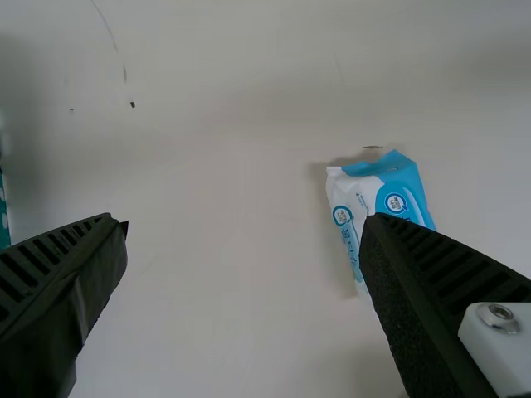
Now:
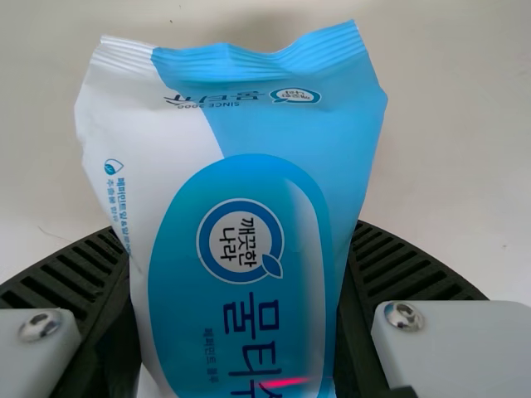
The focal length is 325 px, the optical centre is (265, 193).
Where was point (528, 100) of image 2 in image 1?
[451, 133]
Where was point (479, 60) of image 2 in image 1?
[429, 120]
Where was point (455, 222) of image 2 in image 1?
[439, 183]
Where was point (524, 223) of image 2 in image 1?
[464, 180]
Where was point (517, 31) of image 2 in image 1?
[438, 108]
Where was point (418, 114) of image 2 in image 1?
[413, 143]
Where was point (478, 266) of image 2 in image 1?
[453, 200]
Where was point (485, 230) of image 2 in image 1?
[451, 185]
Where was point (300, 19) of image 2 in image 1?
[361, 113]
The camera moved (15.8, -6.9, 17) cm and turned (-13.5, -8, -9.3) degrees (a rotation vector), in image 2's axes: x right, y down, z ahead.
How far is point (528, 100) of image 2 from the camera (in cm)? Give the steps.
In image 1: (451, 133)
Lens distortion: small
With the camera's turn undone = (451, 133) rotated by (13.5, 8, 9.3) degrees = (549, 80)
Parallax in x = 549 - 528 = 21 px
Pixels from centre = 549 - 265 = 284 px
Depth = (focal length · move right - pixels from centre · move ahead) / parallax = (325 · 15.8 - 284 · 17) / 21 = (5135 - 4828) / 21 = 307 / 21 = 14.6 cm
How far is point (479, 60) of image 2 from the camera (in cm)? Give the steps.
In image 1: (429, 120)
Lens distortion: small
With the camera's turn undone = (429, 120) rotated by (13.5, 8, 9.3) degrees = (526, 60)
Parallax in x = 526 - 479 = 47 px
Pixels from centre = 526 - 265 = 261 px
Depth = (focal length · move right - pixels from centre · move ahead) / parallax = (325 · 15.8 - 261 · 17) / 47 = (5135 - 4437) / 47 = 698 / 47 = 14.9 cm
